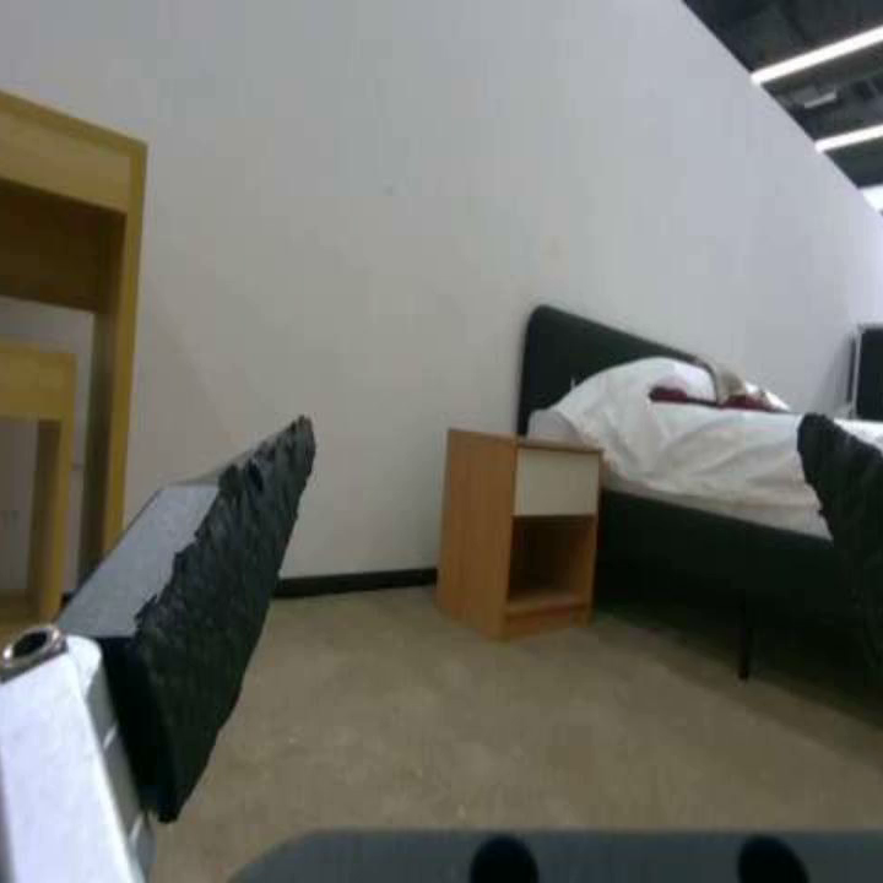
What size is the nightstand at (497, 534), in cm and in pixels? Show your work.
Physical size: about 48.9 cm
Edges: (442, 531), (595, 542)
Size in pixels = sqrt((595 - 442)^2 + (542 - 531)^2) = 153 px
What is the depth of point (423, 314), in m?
2.065
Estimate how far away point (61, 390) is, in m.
1.027
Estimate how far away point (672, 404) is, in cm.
195.1
